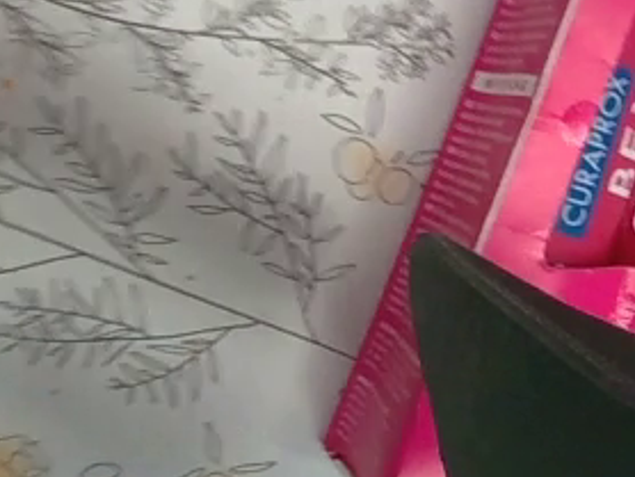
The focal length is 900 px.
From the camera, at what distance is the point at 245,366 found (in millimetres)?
193

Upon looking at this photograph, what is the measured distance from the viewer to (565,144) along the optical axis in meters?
0.165

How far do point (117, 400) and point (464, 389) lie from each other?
0.084 metres

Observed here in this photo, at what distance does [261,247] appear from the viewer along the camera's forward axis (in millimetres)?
188

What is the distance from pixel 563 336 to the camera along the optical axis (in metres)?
0.106

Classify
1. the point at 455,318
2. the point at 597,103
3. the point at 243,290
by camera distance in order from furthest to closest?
the point at 243,290, the point at 597,103, the point at 455,318

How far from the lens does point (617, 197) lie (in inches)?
6.98

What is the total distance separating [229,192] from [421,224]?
0.132 ft

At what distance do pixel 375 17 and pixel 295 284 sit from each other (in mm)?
58

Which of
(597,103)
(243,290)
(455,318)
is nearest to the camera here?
(455,318)

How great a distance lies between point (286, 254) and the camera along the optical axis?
0.623 feet

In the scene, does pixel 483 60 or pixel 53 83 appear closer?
pixel 53 83

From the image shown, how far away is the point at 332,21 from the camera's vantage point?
0.181 metres

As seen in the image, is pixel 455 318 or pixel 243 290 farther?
pixel 243 290

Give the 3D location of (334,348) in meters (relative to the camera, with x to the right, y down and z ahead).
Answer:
(0.003, 0.023, 0.198)

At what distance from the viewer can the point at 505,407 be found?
0.380 ft

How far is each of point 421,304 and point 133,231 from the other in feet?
0.203

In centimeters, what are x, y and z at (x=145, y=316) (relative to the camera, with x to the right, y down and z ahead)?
(-3.6, 1.6, 18.4)

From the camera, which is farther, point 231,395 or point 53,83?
point 231,395

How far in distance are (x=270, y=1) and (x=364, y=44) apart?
0.022m

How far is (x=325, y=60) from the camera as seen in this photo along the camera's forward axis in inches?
7.19

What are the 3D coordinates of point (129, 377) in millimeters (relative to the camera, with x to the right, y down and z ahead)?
(-39, 29, 186)

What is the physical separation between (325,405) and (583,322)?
9.7cm
